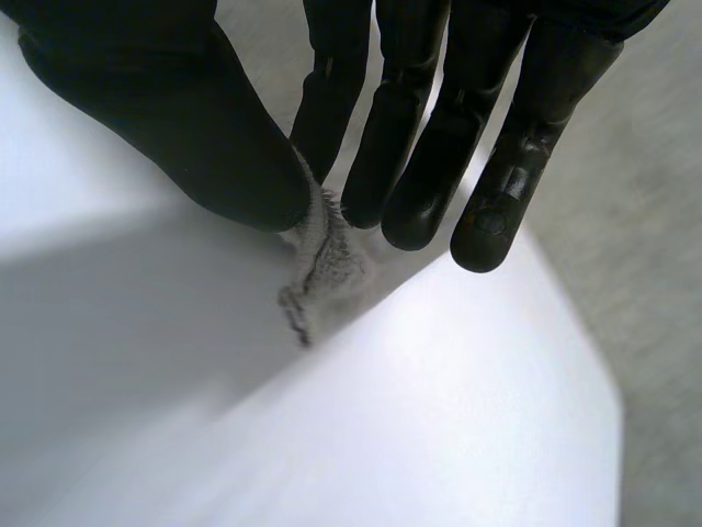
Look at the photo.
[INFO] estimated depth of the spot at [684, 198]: 49.9cm
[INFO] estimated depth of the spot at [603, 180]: 54.6cm
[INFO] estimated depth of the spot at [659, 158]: 50.7cm
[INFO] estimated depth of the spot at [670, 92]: 49.0cm
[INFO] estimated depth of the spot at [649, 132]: 50.8cm
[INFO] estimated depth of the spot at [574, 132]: 55.6cm
